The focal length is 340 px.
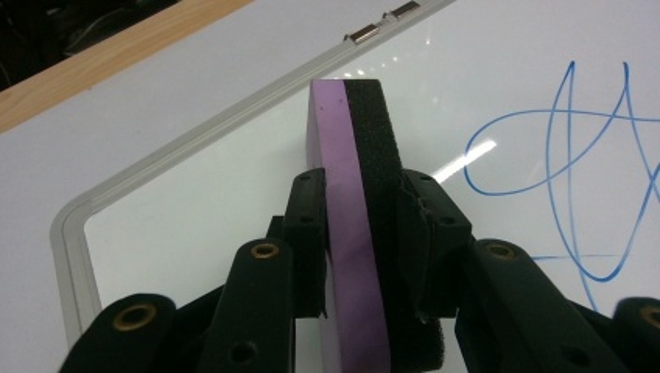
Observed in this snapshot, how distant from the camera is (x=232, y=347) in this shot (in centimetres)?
4.9

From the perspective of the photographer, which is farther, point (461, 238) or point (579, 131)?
point (579, 131)

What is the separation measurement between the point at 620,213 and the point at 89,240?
0.838 feet

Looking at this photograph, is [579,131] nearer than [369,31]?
Yes

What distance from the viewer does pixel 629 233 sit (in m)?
0.137

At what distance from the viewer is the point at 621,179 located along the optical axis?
148mm

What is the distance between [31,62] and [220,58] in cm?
134.0

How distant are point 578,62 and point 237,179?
0.643 feet

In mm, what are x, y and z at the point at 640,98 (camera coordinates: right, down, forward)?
(155, -43, 166)

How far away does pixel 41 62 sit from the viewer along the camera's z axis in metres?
1.195

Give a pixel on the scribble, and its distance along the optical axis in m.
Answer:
[562, 156], 0.158 m

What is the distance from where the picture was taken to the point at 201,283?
6.20 inches

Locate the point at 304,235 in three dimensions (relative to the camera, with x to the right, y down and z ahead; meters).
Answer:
(-0.005, 0.011, 0.077)

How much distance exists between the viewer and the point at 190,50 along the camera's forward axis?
0.262 meters

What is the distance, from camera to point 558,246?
13.9cm

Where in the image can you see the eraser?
[354,156]

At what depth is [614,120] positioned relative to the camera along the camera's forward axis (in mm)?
162

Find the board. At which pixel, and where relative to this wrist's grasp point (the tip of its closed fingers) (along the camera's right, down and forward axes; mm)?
[193,204], offset (-82, 3, 67)

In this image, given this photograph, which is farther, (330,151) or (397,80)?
(397,80)

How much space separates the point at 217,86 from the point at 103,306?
0.498 ft
